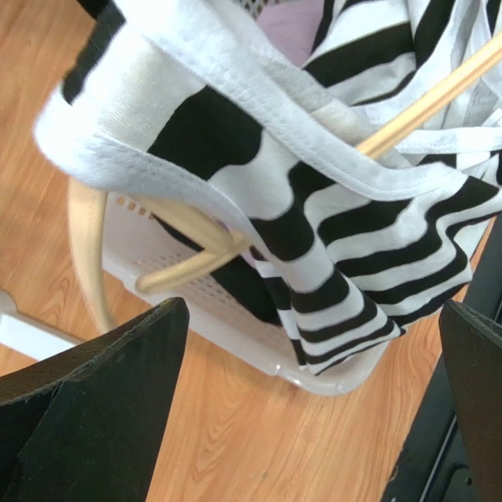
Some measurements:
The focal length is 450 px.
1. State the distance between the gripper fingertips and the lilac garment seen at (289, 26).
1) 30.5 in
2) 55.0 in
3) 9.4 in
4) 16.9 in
3)
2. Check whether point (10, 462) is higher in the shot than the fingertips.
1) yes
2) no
2)
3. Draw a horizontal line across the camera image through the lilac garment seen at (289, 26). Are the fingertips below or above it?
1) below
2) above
1)
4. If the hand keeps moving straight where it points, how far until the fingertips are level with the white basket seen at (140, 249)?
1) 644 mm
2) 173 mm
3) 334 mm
2)
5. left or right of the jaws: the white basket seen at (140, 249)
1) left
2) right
1)
